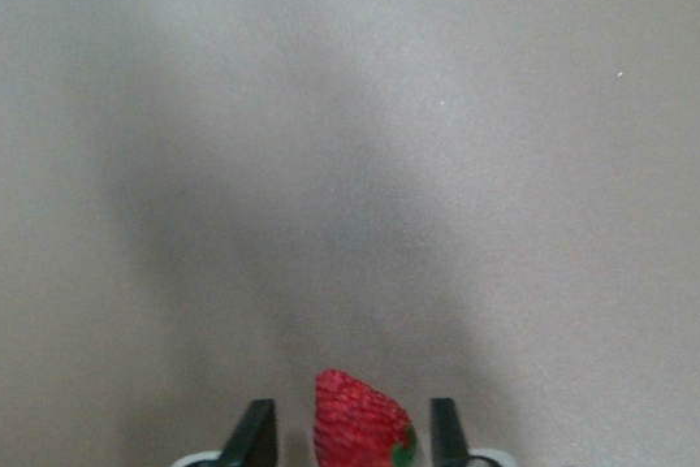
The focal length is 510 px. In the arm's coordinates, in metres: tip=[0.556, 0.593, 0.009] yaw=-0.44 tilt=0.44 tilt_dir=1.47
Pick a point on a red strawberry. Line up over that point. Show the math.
Red strawberry: pixel (363, 432)
Spot straight below the gripper: (352, 425)
Error right in the image ≈ 0.004 m
Error up in the image ≈ -0.002 m
Image right, in the arm's axes = (cos(yaw), sin(yaw)) = (cos(-0.44), sin(-0.44)) = (0.905, -0.426)
Image up, in the arm's axes = (-sin(yaw), cos(yaw)) = (0.426, 0.905)
Move = error right * image right + error up * image up = 0.004 * (0.905, -0.426) + (-0.002) * (0.426, 0.905) = (0.003, -0.004) m
New position = tip + move = (0.556, 0.593) + (0.003, -0.004) = (0.559, 0.589) m
Length of the move = sqrt(0.003^2 + (-0.004)^2) = 0.005 m
Already lined up (within 0.02 m)? 0.005 < 0.02, so yes
